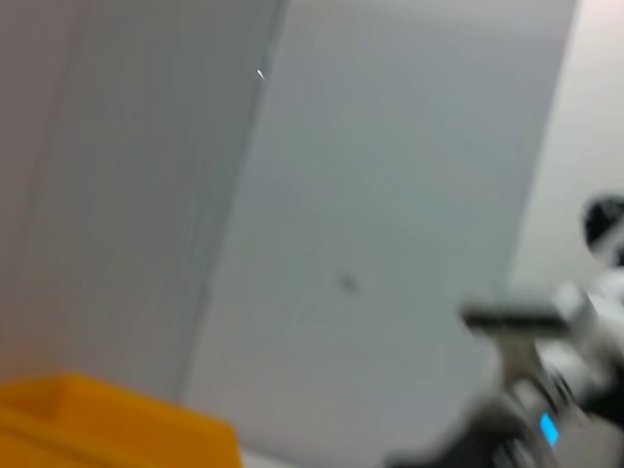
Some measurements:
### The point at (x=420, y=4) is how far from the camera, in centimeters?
87.5

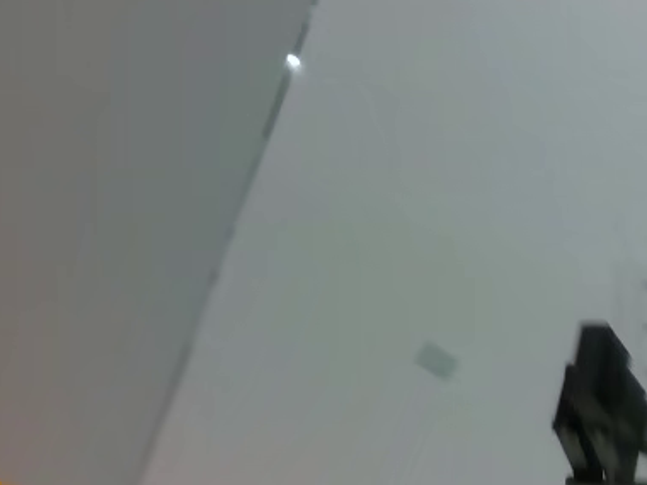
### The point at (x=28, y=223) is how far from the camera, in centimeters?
60.0

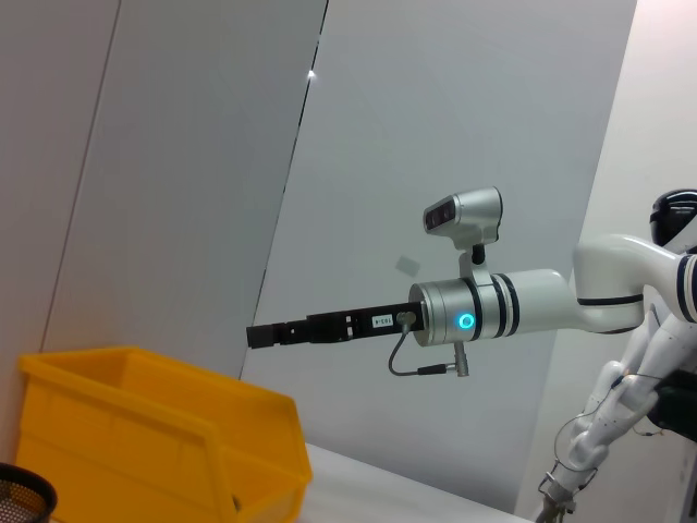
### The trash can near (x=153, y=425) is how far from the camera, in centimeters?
48.8

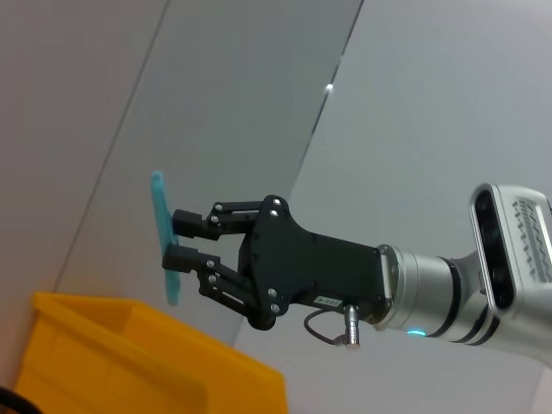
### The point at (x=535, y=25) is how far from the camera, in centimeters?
83.9

